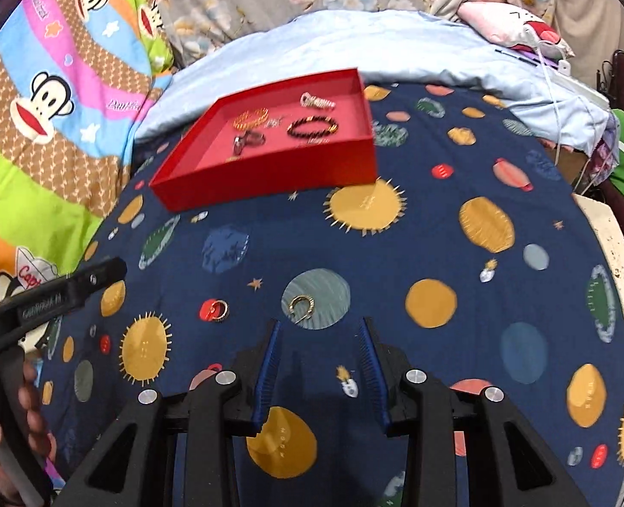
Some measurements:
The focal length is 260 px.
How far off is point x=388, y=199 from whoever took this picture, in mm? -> 223
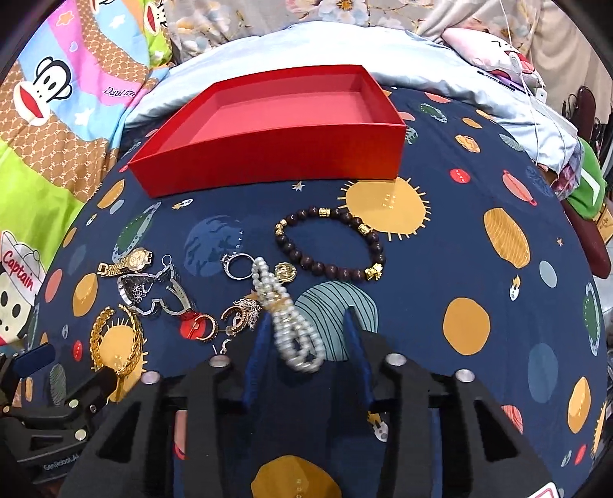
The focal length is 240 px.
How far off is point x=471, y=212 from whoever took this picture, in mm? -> 155
